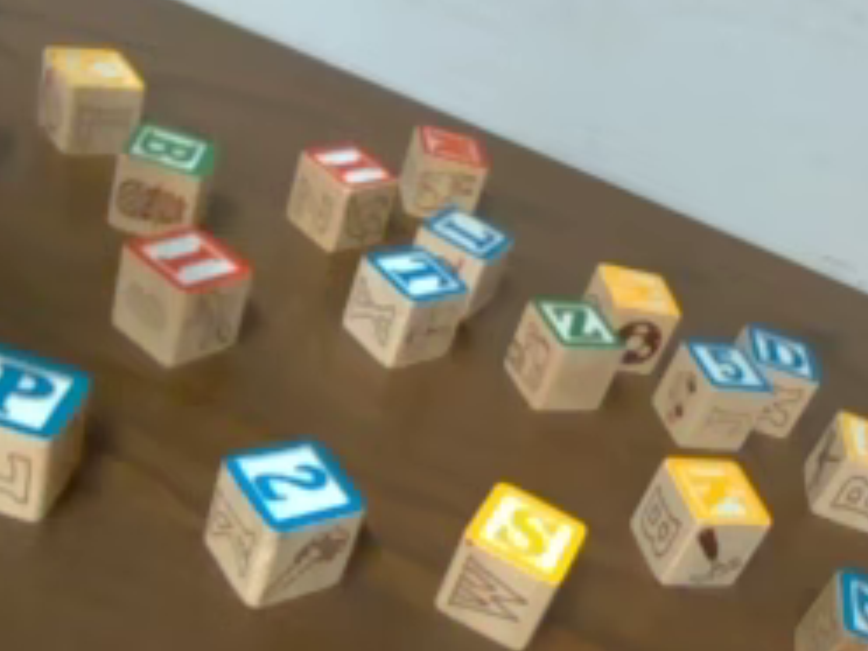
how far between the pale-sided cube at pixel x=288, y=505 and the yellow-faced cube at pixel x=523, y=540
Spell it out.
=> Seven centimetres.
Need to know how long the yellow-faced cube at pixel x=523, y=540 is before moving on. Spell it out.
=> Four centimetres.
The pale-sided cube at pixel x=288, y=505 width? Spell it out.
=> Four centimetres.
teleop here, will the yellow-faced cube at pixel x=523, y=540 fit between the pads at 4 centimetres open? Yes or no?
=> Yes.
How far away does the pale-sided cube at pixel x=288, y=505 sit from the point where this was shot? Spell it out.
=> Thirty centimetres.
